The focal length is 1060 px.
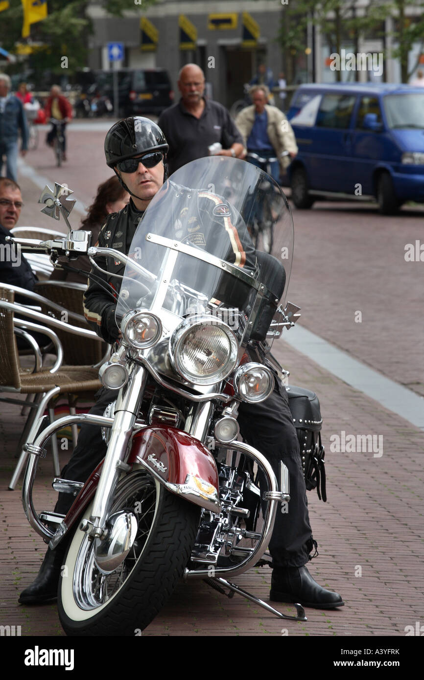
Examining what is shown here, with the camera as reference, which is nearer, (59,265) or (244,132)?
(59,265)

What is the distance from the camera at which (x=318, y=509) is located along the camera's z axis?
198 inches

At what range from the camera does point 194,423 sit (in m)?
3.45

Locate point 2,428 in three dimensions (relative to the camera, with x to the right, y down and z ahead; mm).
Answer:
(-1238, 522, 6238)

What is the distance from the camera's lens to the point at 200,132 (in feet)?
30.2

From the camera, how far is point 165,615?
3732 mm

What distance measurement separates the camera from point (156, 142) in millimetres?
3812

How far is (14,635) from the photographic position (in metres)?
3.53

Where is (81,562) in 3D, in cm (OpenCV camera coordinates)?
(-43, 74, 350)

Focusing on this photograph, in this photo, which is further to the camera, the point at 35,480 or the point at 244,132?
the point at 244,132

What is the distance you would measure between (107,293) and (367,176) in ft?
47.0

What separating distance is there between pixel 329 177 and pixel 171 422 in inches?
597

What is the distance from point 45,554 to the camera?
390 centimetres

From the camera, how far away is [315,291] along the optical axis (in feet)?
36.4

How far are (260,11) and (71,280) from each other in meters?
49.9

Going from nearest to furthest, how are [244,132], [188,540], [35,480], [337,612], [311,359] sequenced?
[188,540]
[337,612]
[35,480]
[311,359]
[244,132]

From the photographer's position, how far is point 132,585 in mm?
3158

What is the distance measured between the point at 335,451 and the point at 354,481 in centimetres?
54

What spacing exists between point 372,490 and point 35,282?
224 centimetres

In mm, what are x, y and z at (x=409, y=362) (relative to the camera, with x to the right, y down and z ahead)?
(1510, 174, 8102)

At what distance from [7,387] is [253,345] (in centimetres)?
191

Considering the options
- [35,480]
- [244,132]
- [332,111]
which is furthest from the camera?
[332,111]

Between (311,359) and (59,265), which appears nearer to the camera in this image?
(59,265)
